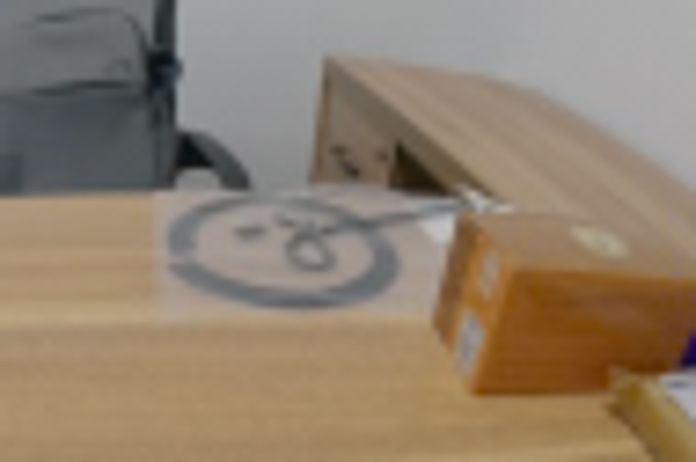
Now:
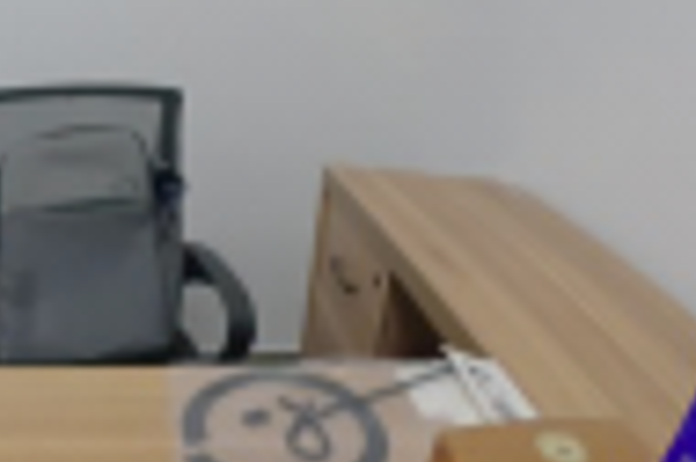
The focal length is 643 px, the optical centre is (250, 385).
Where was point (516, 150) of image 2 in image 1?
[523, 51]
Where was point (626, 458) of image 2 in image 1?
[670, 261]
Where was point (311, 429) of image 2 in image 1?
[312, 243]
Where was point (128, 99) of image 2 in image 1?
out of view
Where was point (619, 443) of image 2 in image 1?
[660, 249]
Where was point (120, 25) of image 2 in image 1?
out of view
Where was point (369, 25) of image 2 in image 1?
out of view
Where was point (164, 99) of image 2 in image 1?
out of view
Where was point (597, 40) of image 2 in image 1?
out of view
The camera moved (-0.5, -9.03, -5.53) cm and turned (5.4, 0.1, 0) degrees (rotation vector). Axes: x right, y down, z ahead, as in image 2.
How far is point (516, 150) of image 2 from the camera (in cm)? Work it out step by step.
Match in image 1: (523, 51)
Lens distortion: too large to triangulate
Depth: about 133.7 cm
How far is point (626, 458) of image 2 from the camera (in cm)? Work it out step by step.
Match in image 1: (670, 261)
Lens distortion: too large to triangulate
Depth: about 37.1 cm
